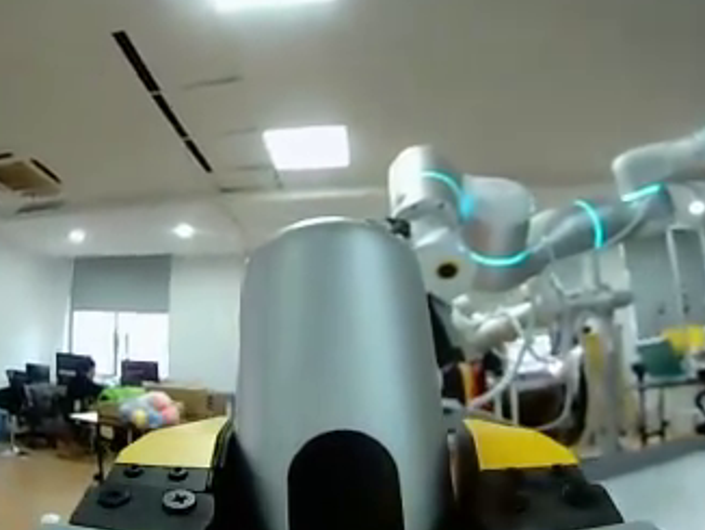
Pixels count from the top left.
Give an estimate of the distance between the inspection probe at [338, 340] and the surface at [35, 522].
2.95 m.
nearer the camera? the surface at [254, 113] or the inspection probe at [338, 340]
The inspection probe at [338, 340].
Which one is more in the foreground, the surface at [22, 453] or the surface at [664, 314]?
The surface at [22, 453].
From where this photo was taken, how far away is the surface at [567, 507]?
0.06 m.
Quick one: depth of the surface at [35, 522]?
1.86 m.
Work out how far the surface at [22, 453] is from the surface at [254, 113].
3.94 m.
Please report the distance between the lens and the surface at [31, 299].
4.66 m.
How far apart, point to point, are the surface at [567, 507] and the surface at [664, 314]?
6.08 m.
